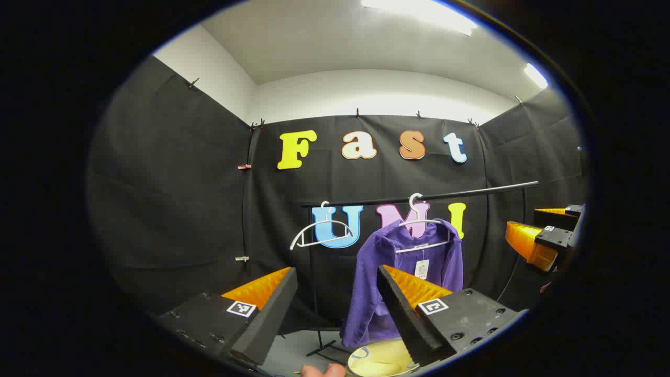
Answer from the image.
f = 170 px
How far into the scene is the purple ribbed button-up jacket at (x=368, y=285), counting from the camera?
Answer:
~38.6 cm
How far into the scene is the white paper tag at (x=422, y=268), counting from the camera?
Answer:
~44.1 cm
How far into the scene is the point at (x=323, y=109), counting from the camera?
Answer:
~143.7 cm
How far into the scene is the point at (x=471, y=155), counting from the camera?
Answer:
~99.5 cm
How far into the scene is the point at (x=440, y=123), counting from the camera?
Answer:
~108.3 cm
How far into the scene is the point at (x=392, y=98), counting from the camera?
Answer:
~135.5 cm
